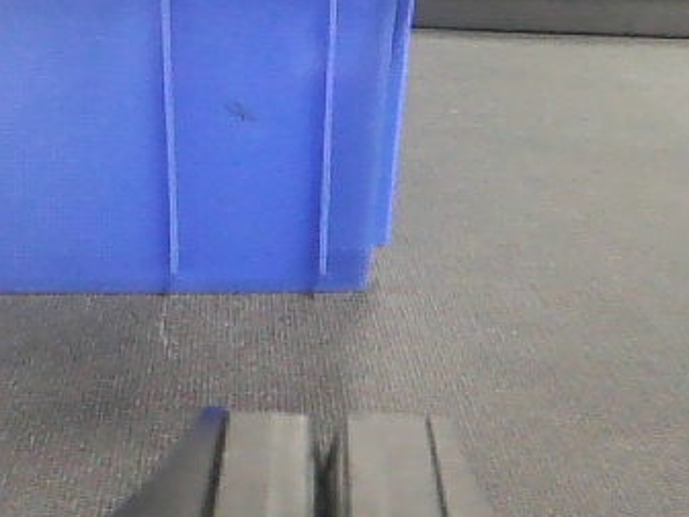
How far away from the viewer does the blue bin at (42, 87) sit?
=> ~40.0 centimeters
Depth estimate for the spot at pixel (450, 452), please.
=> ~11.1 centimeters
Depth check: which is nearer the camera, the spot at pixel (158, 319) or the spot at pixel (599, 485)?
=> the spot at pixel (599, 485)
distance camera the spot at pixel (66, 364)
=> ~39.1 centimeters
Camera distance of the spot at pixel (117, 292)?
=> ~44.6 centimeters
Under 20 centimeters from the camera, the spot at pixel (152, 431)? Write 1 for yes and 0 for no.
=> 0
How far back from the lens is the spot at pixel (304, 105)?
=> ~42.0 centimeters
